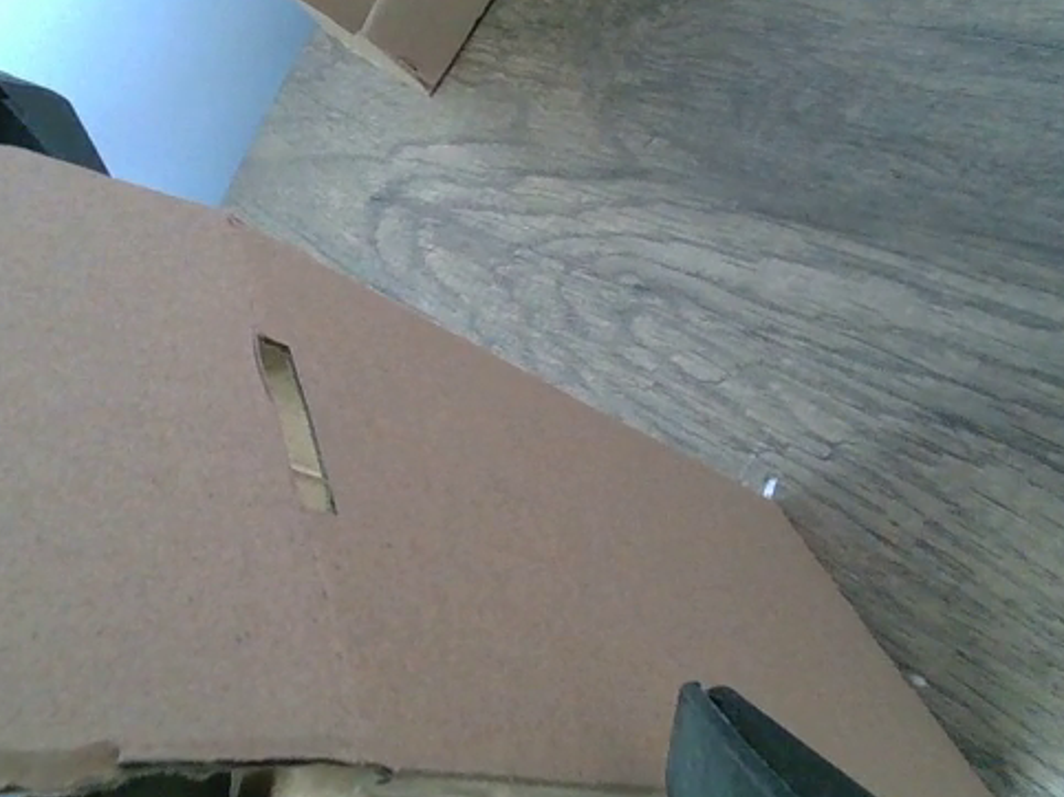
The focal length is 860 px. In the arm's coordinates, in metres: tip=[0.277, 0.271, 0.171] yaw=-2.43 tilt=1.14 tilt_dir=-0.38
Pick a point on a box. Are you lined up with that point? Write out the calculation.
Box: pixel (115, 492)
Spot straight below the gripper: (450, 735)
Gap right in the picture ≈ -0.005 m
Gap up in the picture ≈ 0.019 m
Picture right, in the arm's axes = (cos(yaw), sin(yaw)) = (cos(-2.43), sin(-2.43)) = (-0.757, -0.653)
Picture up, in the arm's axes = (-sin(yaw), cos(yaw)) = (0.653, -0.757)
Move = gap right × picture right + gap up × picture up = -0.005 × (-0.757, -0.653) + 0.019 × (0.653, -0.757) = (0.016, -0.011) m
New position = tip + move = (0.277, 0.271) + (0.016, -0.011) = (0.293, 0.260) m
Length of the move = √(0.016² + (-0.011)²) = 0.019 m
Lined up (within 0.02 m)? 0.019 < 0.02, so yes
